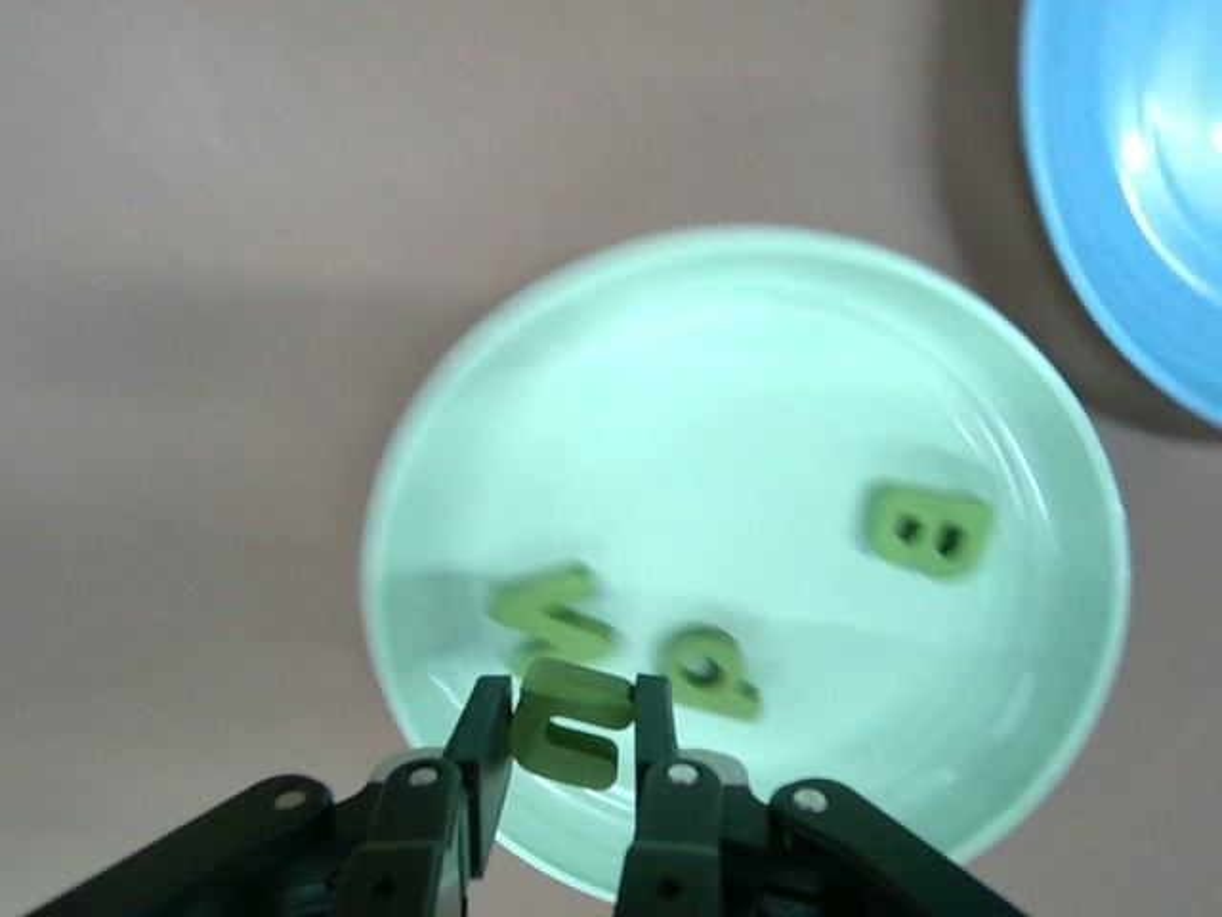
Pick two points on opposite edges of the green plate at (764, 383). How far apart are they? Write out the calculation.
Actual span ≈ 19.0 cm
Edge pixels: (393, 441), (1128, 599)
Span in the image = √((1128 − 393)² + (599 − 441)²) = 752 px
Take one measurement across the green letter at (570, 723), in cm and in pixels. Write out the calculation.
Actual span ≈ 2.4 cm
Edge pixels: (555, 779), (586, 669)
Span in the image = √((586 − 555)² + (779 − 669)²) = 114 px
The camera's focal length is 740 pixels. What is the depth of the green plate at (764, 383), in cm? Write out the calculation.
Depth = focal length × actual span ÷ span in the image = 740 × 19.0 ÷ 752 = 18.7 cm
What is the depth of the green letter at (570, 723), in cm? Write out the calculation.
Depth = focal length × actual span ÷ span in the image = 740 × 2.4 ÷ 114 = 15.6 cm
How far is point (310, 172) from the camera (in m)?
0.20
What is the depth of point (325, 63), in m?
0.19
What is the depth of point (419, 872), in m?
0.09
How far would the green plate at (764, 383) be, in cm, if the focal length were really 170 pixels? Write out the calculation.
Depth = focal length × actual span ÷ span in the image = 170 × 19.0 ÷ 752 = 4.3 cm
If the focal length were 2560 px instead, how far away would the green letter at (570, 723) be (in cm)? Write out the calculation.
Depth = focal length × actual span ÷ span in the image = 2560 × 2.4 ÷ 114 = 53.9 cm
